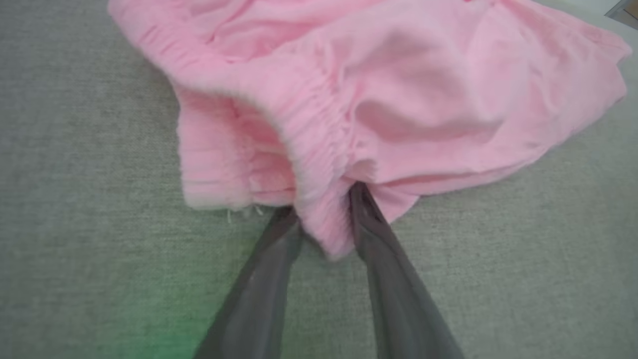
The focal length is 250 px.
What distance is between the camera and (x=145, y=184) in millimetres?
86

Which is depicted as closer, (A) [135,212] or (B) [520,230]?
(A) [135,212]

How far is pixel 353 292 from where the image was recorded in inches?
3.44

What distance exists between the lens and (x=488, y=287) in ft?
0.323

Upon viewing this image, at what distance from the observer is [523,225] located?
0.113 m

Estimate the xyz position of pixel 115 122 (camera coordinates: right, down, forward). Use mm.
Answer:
(-78, -18, 92)

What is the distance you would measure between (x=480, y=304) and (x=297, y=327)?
74 mm

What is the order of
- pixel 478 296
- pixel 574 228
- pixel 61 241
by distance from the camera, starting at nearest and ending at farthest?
pixel 61 241
pixel 478 296
pixel 574 228

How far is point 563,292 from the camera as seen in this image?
0.105 meters

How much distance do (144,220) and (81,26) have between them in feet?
0.328

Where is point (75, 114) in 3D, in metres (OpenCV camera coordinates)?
(-0.093, -0.021, 0.091)

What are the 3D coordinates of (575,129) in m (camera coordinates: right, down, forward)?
(0.167, -0.026, 0.148)

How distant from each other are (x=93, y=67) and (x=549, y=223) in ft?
0.733

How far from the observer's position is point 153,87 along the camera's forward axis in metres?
0.101

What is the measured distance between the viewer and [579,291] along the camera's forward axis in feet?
0.354

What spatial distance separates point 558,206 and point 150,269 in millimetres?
188

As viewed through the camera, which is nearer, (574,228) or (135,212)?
(135,212)

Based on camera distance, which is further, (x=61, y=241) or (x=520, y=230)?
(x=520, y=230)

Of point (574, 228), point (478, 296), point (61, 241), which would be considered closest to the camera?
point (61, 241)

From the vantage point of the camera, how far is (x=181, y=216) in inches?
3.34

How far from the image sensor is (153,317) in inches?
2.88

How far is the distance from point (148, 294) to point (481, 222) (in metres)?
0.133

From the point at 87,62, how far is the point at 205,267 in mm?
101
